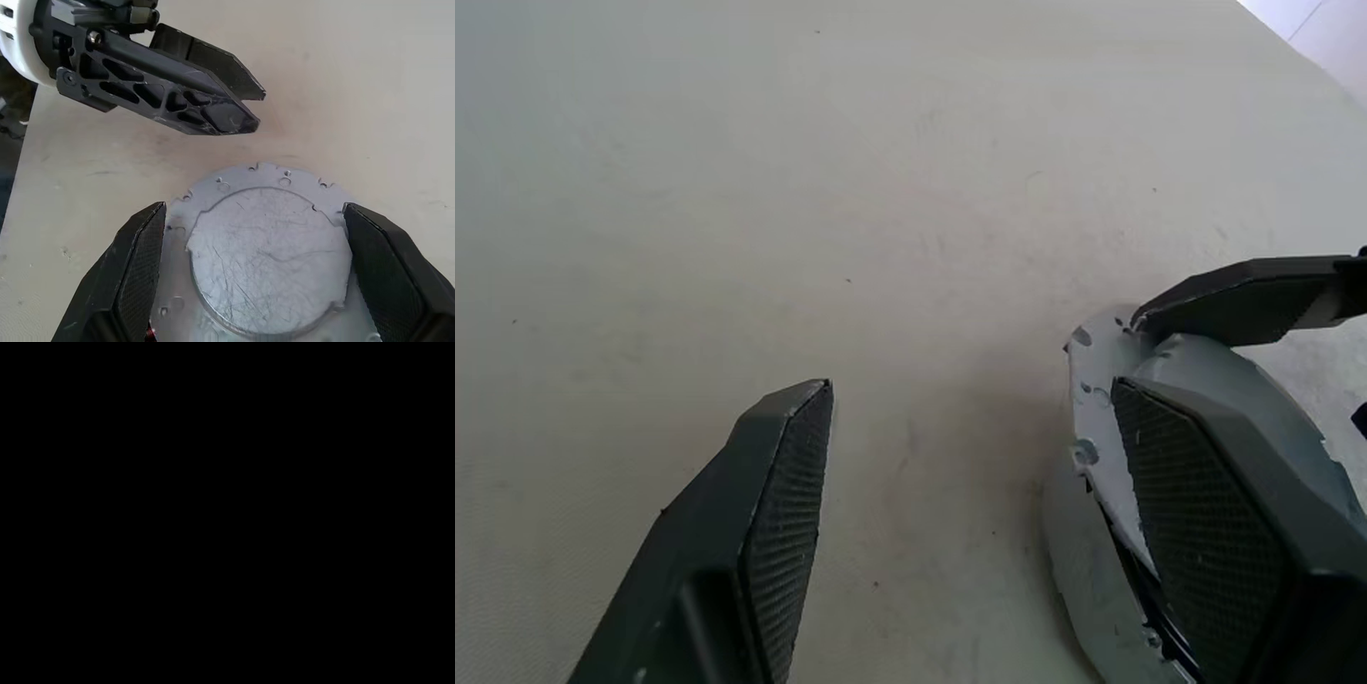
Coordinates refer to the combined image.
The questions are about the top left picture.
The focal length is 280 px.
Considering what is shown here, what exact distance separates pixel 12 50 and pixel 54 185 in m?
0.098

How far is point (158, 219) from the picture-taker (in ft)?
0.300

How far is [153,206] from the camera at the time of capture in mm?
99

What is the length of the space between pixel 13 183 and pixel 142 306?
0.189m

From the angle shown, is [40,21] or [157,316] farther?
[40,21]

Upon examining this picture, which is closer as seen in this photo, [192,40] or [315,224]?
[315,224]

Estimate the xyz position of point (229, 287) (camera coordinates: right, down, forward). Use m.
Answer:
(0.002, 0.036, 0.086)

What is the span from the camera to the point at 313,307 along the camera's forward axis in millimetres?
82

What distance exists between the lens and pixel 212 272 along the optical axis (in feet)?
0.292

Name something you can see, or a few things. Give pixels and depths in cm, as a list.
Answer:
- lid (267,263): 9.0 cm

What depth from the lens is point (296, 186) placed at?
0.355ft

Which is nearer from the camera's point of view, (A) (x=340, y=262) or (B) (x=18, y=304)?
(A) (x=340, y=262)

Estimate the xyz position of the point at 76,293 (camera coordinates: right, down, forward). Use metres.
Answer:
(-0.034, 0.028, 0.064)

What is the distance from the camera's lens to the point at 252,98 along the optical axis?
0.543 feet

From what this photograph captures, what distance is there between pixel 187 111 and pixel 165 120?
0.013 metres

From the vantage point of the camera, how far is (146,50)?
0.348 feet

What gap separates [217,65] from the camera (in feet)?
0.521

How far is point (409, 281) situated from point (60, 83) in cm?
14.9
